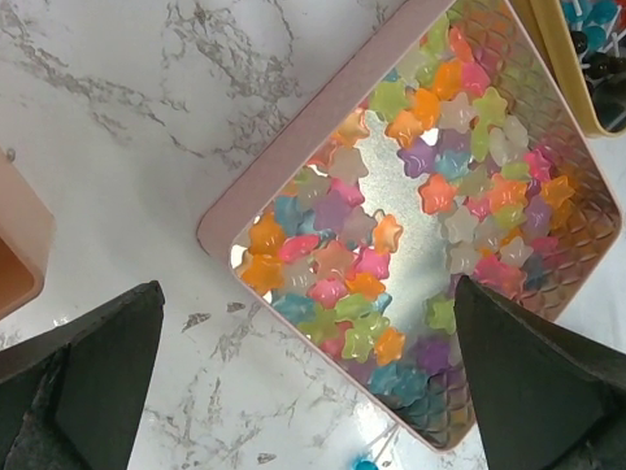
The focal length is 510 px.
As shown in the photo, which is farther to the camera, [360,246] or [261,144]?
[360,246]

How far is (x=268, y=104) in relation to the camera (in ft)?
0.784

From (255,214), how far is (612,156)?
274 millimetres

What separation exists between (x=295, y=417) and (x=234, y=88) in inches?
6.91

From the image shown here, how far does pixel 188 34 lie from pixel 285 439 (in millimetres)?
212

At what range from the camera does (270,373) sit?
0.880 ft

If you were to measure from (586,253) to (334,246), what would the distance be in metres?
0.153

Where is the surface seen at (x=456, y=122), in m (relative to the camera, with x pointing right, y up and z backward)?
(0.076, 0.060, -0.270)

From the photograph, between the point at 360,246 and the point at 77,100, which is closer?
the point at 77,100

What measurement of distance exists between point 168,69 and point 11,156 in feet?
0.237

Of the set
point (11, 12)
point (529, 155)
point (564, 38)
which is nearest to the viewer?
point (11, 12)

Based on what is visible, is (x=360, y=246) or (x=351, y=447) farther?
(x=351, y=447)

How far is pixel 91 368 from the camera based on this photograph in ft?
0.333

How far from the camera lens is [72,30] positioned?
0.656ft

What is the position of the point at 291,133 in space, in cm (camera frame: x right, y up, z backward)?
(-1.0, 4.7, -23.2)

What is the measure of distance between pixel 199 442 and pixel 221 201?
0.124 metres

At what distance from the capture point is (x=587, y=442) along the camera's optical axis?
3.07 inches

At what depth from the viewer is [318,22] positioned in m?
0.241

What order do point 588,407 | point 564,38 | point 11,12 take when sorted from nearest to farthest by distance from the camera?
point 588,407, point 11,12, point 564,38

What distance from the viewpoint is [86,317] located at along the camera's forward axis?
0.112 metres

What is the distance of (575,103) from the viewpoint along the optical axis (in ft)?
0.819

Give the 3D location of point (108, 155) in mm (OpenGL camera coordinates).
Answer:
(-87, 34, -215)

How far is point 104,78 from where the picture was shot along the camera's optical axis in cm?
20.8
